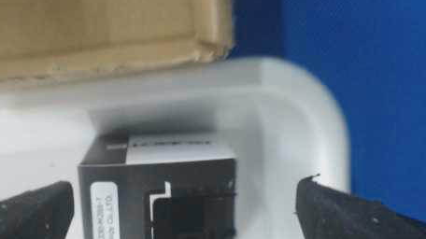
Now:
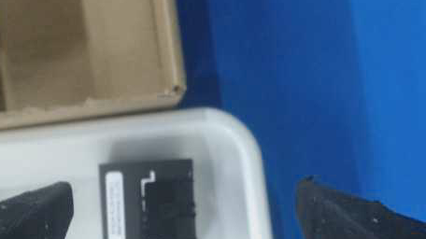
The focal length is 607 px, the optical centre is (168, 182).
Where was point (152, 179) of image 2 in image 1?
[167, 194]
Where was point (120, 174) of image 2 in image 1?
[113, 185]
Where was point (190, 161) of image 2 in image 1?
[231, 161]
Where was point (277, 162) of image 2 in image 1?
[362, 124]
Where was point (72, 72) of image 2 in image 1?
out of view
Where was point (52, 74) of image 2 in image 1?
out of view
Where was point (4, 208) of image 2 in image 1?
on the gripper
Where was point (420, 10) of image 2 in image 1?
out of view
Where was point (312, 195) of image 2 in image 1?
on the gripper
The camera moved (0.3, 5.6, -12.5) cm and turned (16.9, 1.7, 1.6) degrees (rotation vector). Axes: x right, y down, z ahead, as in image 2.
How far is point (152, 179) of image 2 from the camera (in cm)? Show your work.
Match in image 1: (167, 194)
Lens distortion: small
Without the rotation = (167, 194) rotated by (-16.9, -1.7, -1.6) degrees = (151, 380)
Parallax in y = 380 - 179 = 201 px
Pixels from centre = 380 - 182 = 198 px
Depth = (focal length * move down - pixels from centre * move ahead) / parallax = (607 * 5.6 - 198 * (-12.5)) / 201 = (3399.2 - (-2475)) / 201 = 5874.2 / 201 = 29.2 cm
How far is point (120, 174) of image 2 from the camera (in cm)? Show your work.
Match in image 1: (113, 185)
Lens distortion: small
Without the rotation = (113, 185) rotated by (-16.9, -1.7, -1.6) degrees = (94, 372)
Parallax in y = 372 - 174 = 198 px
Pixels from centre = 372 - 182 = 190 px
Depth = (focal length * move down - pixels from centre * move ahead) / parallax = (607 * 5.6 - 190 * (-12.5)) / 198 = (3399.2 - (-2375)) / 198 = 5774.2 / 198 = 29.2 cm
